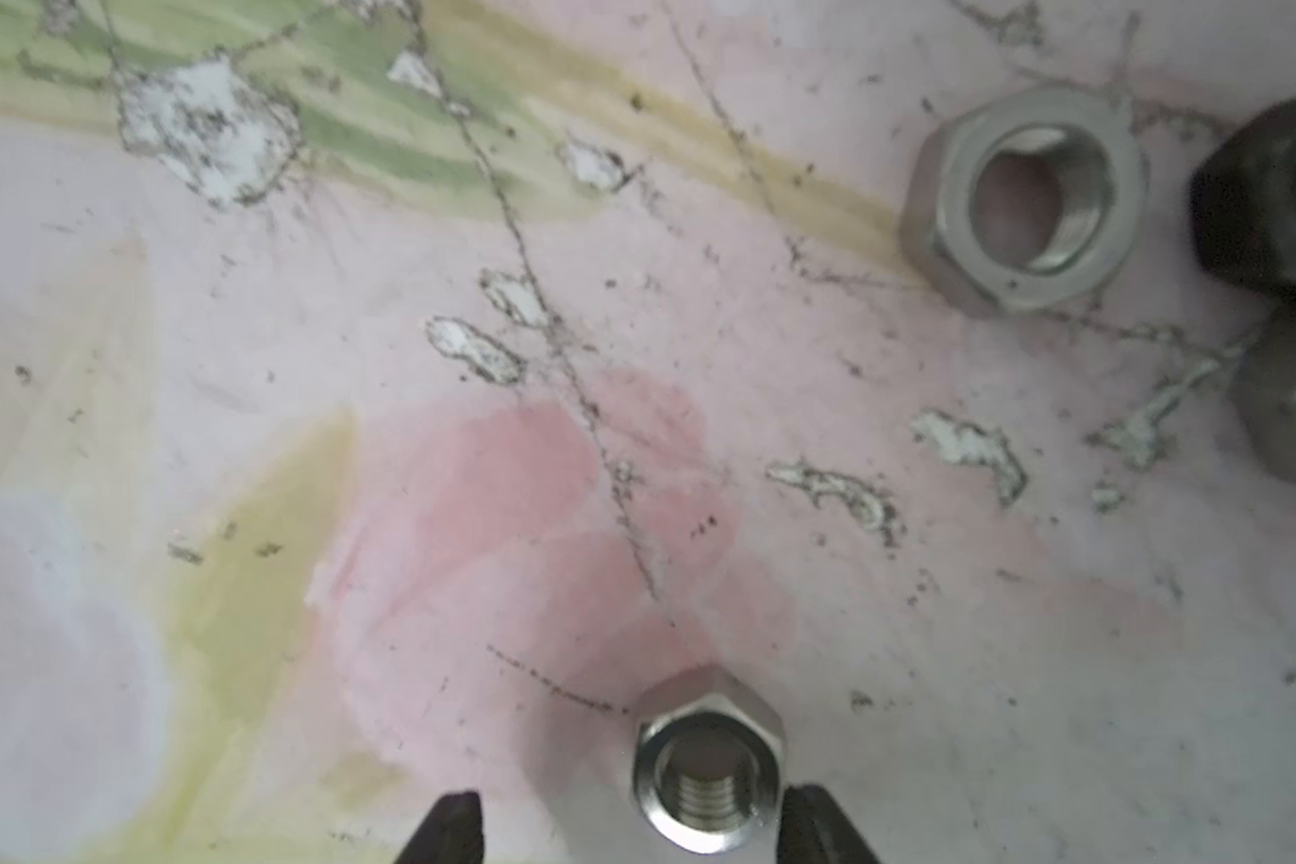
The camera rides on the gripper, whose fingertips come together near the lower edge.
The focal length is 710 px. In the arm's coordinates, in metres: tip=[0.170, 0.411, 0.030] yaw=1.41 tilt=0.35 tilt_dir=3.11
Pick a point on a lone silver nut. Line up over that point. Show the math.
Lone silver nut: pixel (707, 758)
Where the gripper would land: (630, 802)
Gap right in the image ≈ 0.011 m
Gap up in the image ≈ 0.005 m
Image right, in the arm's axes = (cos(yaw), sin(yaw)) = (cos(1.41), sin(1.41)) = (0.160, 0.987)
Image up, in the arm's axes = (-sin(yaw), cos(yaw)) = (-0.987, 0.160)
Move = gap right * image right + gap up * image up = 0.011 * (0.160, 0.987) + 0.005 * (-0.987, 0.160) = (-0.003, 0.012) m
Goal = tip + move = (0.170, 0.411) + (-0.003, 0.012) = (0.167, 0.423) m
Distance to move = sqrt((-0.003)^2 + 0.012^2) = 0.012 m
Already lined up (within 0.02 m)? 0.012 < 0.02, so yes
